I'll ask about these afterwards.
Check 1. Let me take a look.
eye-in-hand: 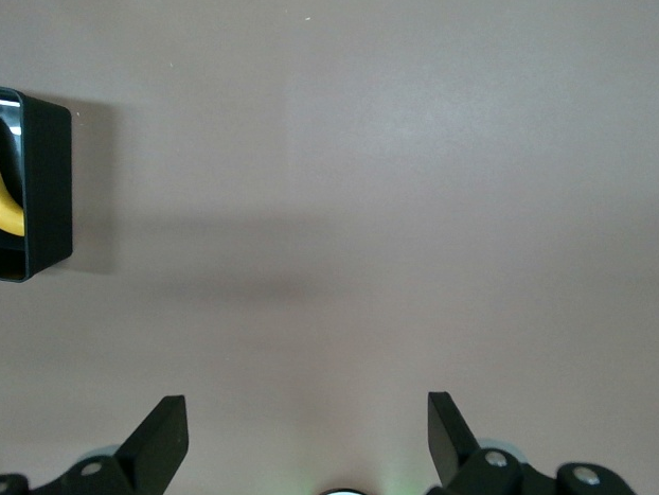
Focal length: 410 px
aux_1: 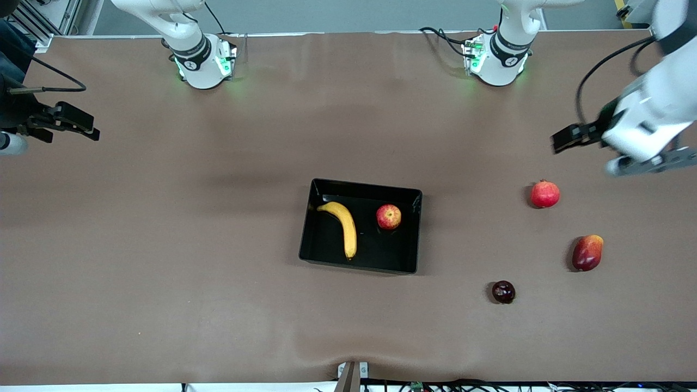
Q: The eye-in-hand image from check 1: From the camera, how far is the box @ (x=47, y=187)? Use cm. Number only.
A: 54.9
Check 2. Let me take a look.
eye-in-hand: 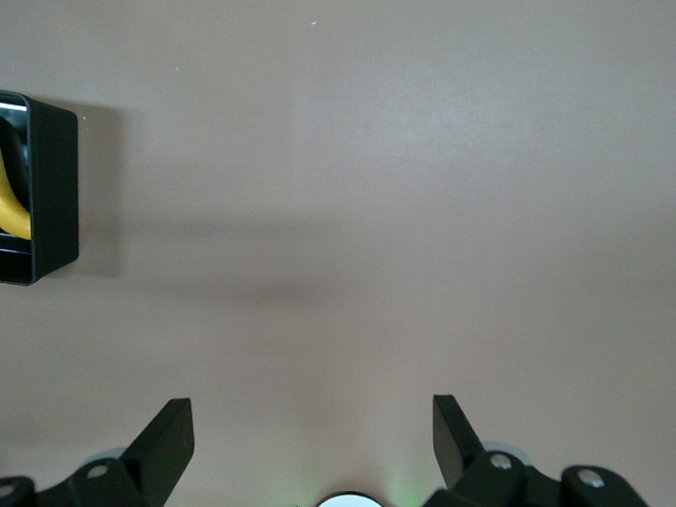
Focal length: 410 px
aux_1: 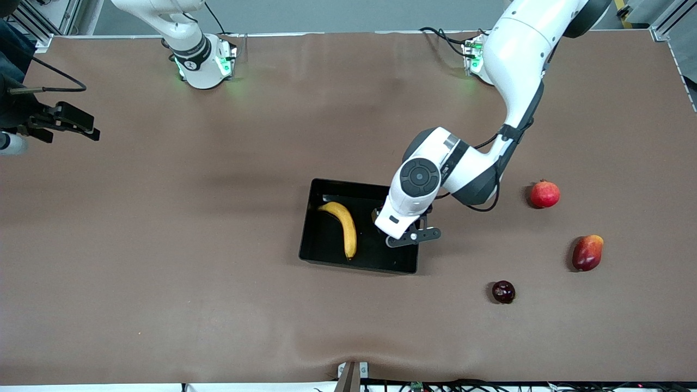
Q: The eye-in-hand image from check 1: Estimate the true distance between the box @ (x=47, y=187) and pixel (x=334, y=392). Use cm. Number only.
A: 50.9
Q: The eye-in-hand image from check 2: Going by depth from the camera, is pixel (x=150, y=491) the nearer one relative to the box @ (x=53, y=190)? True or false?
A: True.
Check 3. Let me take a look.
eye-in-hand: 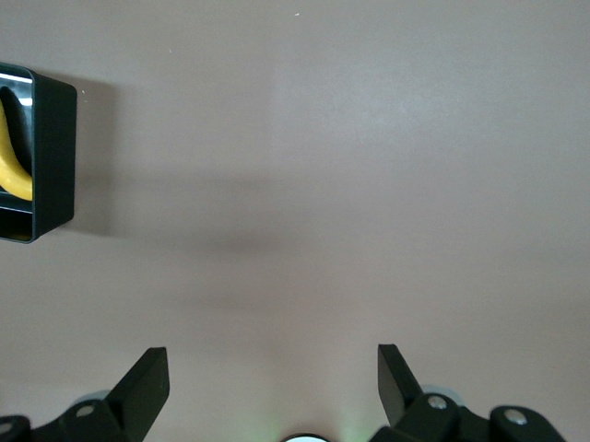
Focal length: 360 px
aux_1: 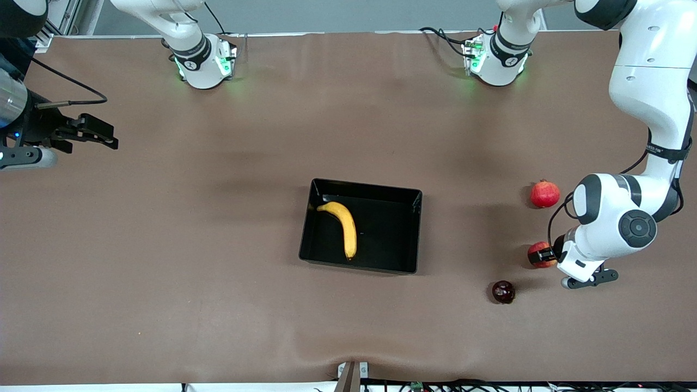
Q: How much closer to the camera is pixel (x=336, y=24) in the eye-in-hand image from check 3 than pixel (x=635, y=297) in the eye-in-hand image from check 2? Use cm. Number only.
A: 8.7
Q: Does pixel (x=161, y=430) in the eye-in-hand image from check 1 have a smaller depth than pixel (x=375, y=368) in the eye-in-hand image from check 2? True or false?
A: True.
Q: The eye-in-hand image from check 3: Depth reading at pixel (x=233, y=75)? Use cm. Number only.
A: 54.0
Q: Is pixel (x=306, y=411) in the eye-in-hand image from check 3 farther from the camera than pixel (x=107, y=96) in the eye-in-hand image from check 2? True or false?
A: True.
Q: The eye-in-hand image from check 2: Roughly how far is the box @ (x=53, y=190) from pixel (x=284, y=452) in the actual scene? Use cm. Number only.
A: 53.2
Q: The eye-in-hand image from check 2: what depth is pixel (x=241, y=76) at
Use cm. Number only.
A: 56.1
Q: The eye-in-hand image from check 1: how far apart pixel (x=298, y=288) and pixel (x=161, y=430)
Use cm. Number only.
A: 49.8
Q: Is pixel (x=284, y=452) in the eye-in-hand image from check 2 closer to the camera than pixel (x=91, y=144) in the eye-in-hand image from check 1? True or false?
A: False.
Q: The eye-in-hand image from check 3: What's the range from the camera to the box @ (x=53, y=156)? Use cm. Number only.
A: 51.9
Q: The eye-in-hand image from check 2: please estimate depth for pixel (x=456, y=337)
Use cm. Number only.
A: 63.0
